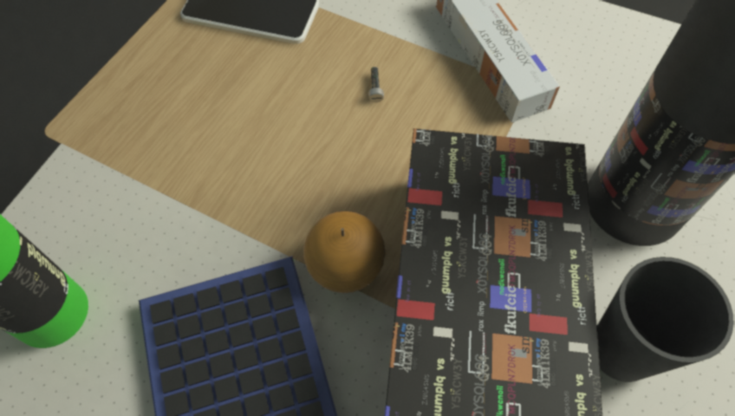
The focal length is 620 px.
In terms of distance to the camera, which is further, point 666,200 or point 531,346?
point 666,200

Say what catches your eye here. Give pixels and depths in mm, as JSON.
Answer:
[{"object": "cup", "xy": [664, 318], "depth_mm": 469}]

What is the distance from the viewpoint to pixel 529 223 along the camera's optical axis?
455mm

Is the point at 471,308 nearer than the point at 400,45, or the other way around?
the point at 471,308

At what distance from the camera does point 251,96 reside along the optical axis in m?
0.621

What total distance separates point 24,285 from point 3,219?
0.049m

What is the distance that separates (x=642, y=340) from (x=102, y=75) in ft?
1.822

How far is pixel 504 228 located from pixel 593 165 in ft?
0.580

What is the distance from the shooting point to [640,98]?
1.473 ft

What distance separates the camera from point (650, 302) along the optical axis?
1.535 ft

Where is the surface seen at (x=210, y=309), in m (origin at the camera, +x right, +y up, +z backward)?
(-0.127, -0.082, -0.498)

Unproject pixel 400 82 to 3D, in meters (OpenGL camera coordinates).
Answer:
(0.033, 0.128, -0.628)

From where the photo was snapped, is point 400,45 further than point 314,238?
Yes

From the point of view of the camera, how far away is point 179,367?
47.2cm

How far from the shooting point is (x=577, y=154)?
19.04 inches

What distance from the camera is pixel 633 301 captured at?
0.472 meters

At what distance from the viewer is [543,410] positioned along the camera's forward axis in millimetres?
390

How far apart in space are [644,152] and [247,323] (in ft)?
1.077
